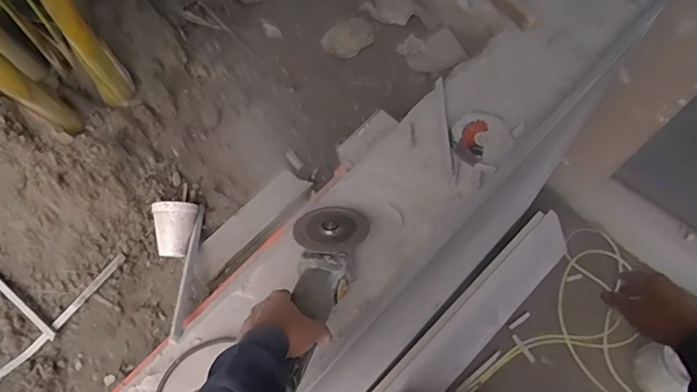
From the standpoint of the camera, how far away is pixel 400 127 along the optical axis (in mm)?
806

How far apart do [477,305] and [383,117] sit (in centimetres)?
91.8

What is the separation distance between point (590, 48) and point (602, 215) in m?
0.915

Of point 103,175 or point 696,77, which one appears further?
point 696,77

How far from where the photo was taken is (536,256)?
1639 millimetres

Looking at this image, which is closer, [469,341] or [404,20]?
[404,20]

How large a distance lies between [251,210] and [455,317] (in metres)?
0.893

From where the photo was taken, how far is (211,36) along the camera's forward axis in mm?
1017

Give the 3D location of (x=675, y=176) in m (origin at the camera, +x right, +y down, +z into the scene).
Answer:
(0.973, -0.058, 1.466)

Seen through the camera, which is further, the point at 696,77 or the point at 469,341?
the point at 469,341

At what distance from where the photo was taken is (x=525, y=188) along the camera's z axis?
1.373 m

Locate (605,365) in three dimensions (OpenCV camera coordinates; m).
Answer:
(0.839, 0.555, 1.595)

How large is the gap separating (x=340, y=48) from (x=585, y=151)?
35.67 inches

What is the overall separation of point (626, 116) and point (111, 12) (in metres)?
1.284

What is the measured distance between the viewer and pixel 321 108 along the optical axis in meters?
1.003

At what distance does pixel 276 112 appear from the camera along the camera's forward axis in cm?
100.7

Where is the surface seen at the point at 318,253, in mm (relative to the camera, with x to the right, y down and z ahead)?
(-41, 77, 649)

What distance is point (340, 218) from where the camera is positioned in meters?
0.699

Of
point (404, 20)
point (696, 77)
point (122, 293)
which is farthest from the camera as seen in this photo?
point (696, 77)

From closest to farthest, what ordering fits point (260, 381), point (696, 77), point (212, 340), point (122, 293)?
point (260, 381), point (212, 340), point (122, 293), point (696, 77)

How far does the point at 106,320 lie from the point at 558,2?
3.232ft

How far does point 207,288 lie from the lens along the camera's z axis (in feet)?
2.724

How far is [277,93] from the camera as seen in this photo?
104.0 centimetres
